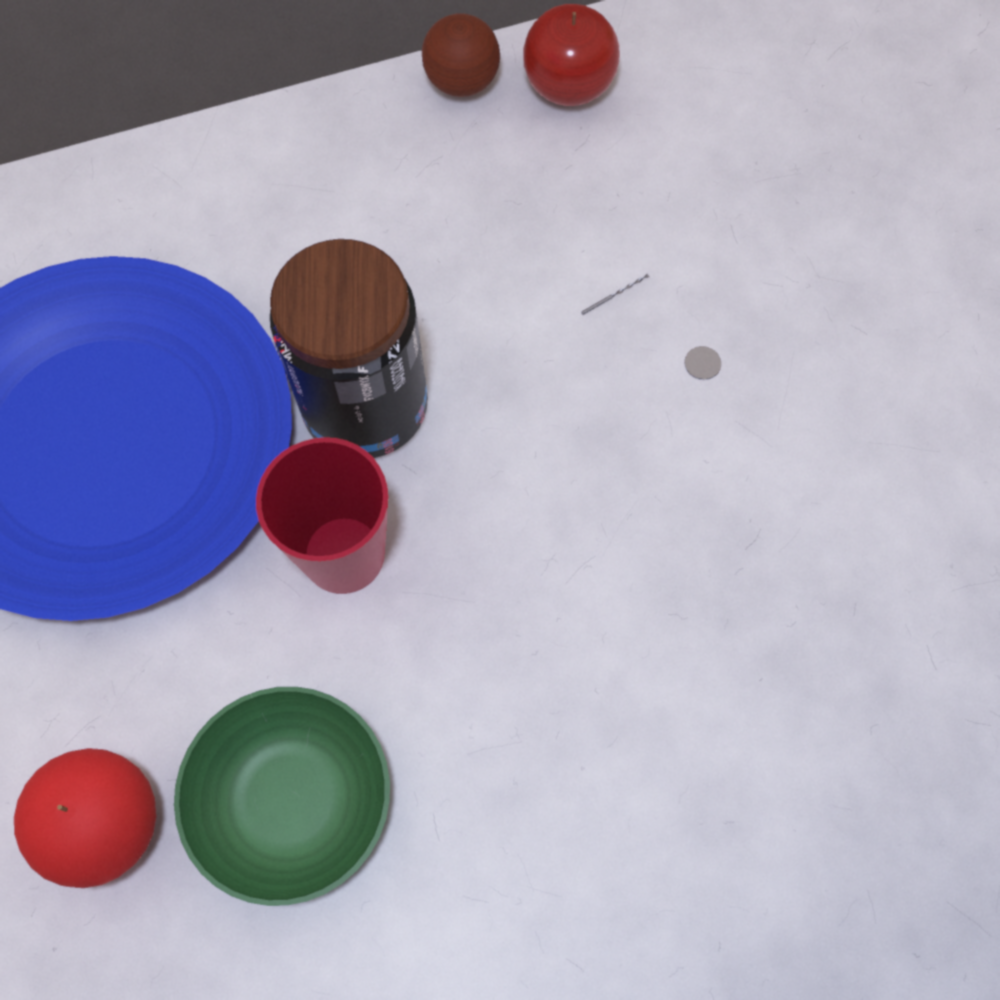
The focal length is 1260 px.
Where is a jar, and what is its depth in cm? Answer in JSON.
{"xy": [350, 344], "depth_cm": 69.7}
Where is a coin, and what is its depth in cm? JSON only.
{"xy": [702, 363], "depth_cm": 84.9}
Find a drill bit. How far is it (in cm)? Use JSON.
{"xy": [612, 295], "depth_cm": 86.7}
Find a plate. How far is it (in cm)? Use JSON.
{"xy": [128, 433], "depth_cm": 83.0}
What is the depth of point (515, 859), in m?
0.737
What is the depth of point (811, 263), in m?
0.878
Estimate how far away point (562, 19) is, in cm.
87.5
